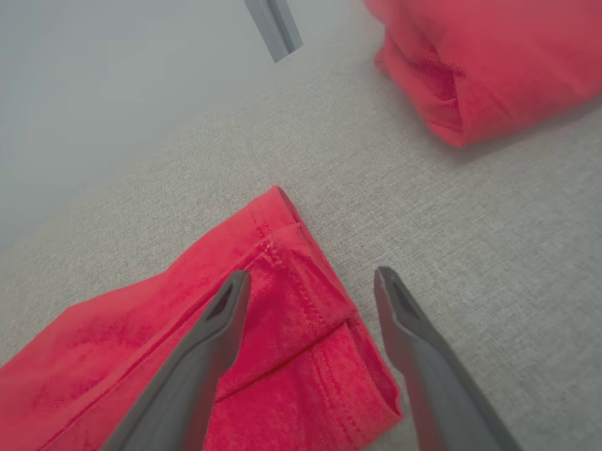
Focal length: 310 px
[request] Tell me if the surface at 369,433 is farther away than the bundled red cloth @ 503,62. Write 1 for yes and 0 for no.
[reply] 0
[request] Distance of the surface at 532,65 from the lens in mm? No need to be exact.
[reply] ~130 mm
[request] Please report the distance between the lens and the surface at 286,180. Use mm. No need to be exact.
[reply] ~190 mm
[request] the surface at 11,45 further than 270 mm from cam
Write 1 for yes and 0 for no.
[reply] 1
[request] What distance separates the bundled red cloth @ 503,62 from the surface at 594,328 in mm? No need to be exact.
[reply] ~108 mm
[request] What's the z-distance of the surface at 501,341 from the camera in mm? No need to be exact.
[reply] ~101 mm
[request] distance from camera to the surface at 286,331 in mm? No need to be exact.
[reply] ~111 mm
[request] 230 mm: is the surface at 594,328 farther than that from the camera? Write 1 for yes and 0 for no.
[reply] 0
